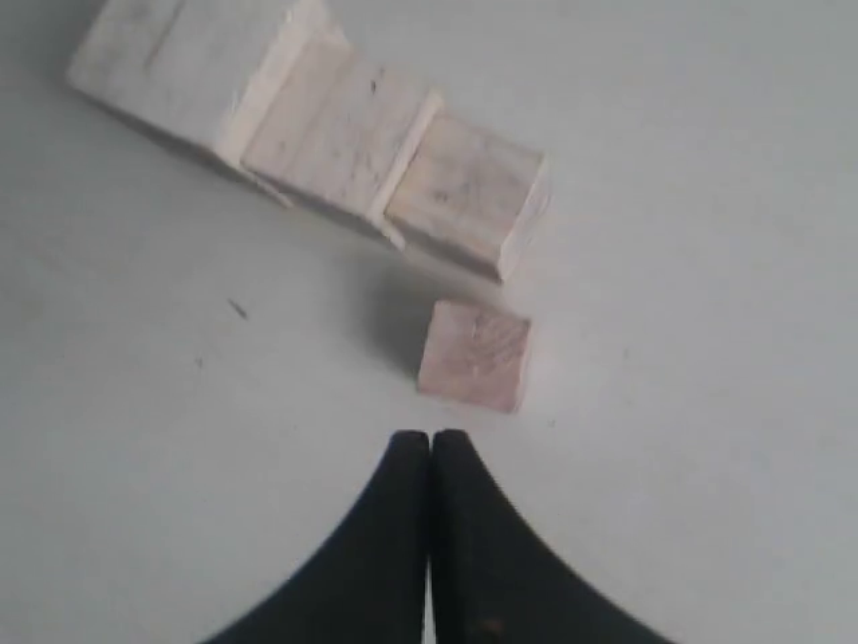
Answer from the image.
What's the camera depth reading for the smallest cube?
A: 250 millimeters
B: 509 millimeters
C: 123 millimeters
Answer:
A
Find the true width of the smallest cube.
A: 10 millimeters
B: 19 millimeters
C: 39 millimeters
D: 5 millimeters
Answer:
C
